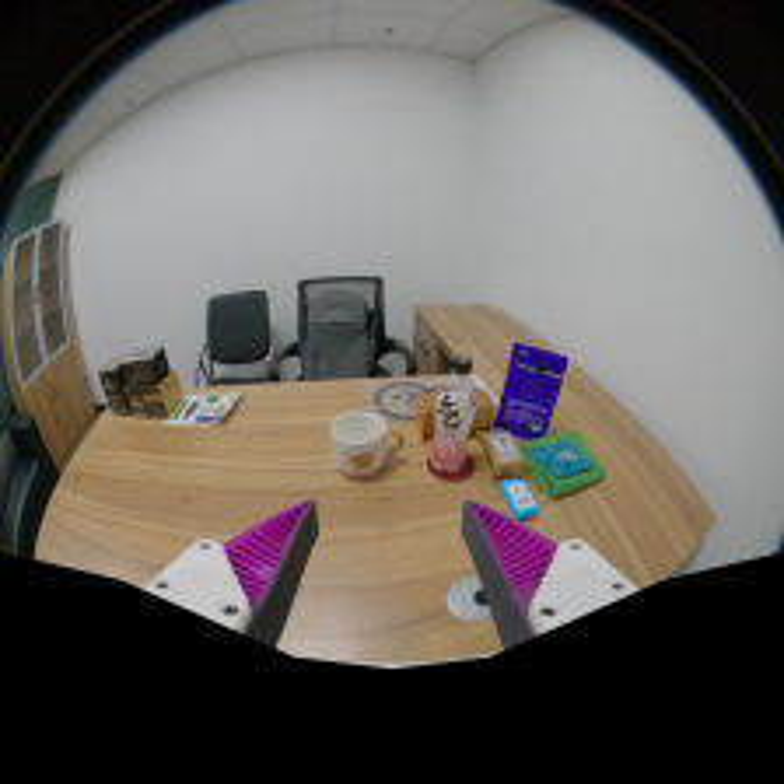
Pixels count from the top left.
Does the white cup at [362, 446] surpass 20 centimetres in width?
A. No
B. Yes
A
